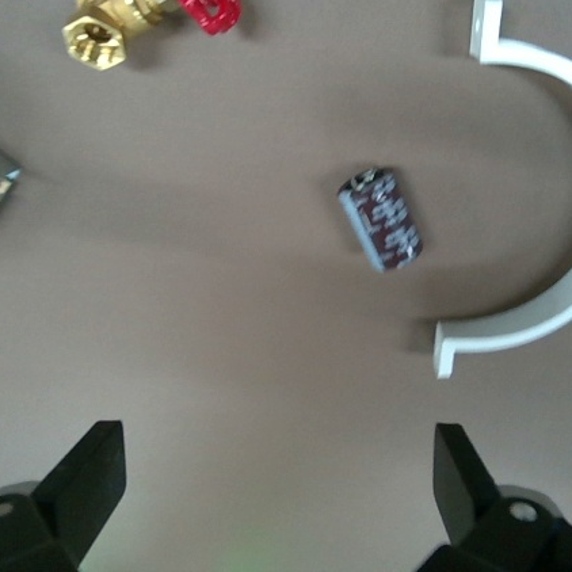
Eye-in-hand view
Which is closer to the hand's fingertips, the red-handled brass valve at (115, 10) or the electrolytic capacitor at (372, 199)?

The electrolytic capacitor

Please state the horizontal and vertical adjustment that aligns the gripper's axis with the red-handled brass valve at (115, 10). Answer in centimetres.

Left 7.5 centimetres, then up 16.1 centimetres

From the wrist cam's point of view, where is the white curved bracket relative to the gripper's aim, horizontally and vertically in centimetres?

Right 13.6 centimetres, then up 1.5 centimetres

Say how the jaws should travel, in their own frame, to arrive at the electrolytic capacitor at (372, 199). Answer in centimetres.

Right 3.9 centimetres, then up 7.9 centimetres, then forward 10.0 centimetres

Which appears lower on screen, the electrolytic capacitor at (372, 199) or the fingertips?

The fingertips

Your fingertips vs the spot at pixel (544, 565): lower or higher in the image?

Higher

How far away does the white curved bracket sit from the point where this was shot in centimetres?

Approx. 29.0 centimetres

